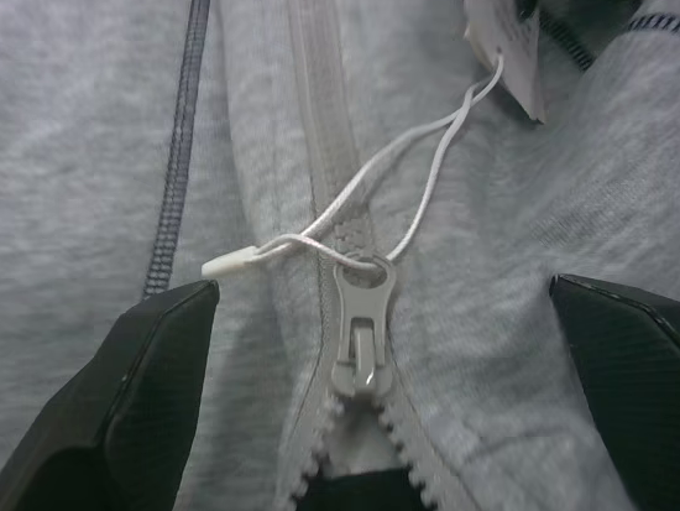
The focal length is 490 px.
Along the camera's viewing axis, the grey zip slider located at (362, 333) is 91 mm out.
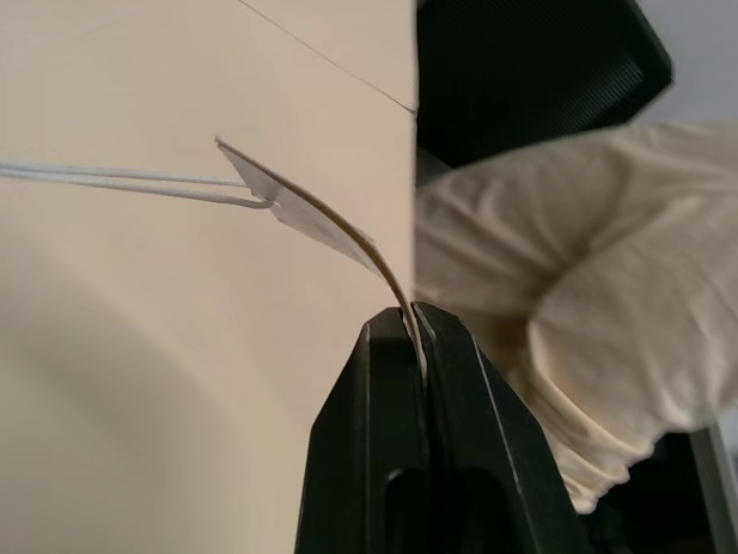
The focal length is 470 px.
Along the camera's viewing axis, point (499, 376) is 70 mm out.
